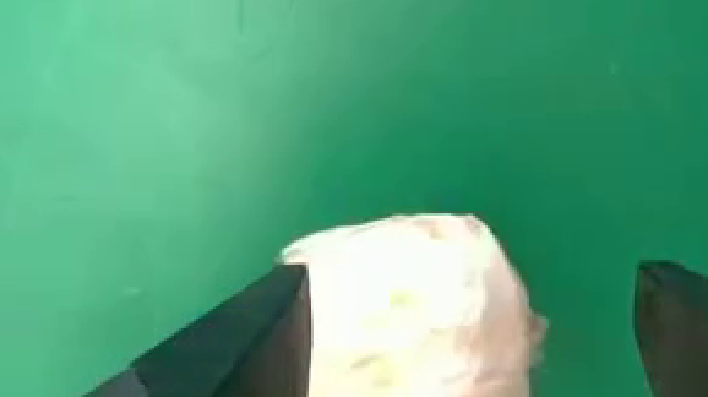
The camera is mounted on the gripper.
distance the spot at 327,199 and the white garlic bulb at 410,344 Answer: 0.045 metres
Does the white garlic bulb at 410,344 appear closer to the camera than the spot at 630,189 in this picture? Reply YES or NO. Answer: YES
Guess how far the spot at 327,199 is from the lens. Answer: 0.157 metres
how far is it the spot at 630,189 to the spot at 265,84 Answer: 0.077 metres
